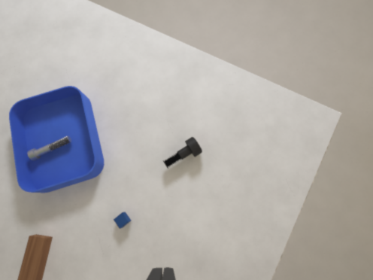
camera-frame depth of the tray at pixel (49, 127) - 41.7 cm.
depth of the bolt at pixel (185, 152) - 37.5 cm.
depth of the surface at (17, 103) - 39.9 cm.
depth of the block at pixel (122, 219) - 36.1 cm.
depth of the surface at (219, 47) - 127.1 cm.
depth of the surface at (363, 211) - 104.5 cm.
